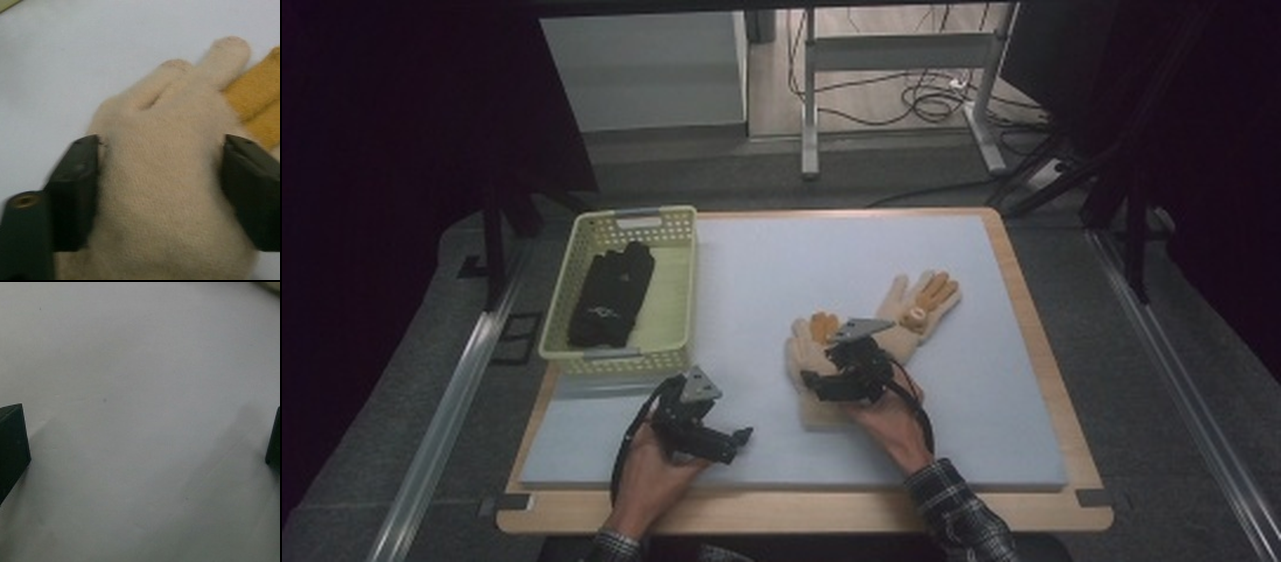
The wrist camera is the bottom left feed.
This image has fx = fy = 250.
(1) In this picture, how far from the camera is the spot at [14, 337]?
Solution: 0.117 m
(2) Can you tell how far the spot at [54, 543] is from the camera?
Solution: 0.082 m
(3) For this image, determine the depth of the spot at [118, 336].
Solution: 0.121 m
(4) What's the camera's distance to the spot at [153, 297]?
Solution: 0.133 m
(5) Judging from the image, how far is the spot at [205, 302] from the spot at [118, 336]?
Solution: 0.052 m
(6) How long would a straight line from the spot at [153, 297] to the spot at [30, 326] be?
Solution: 0.064 m
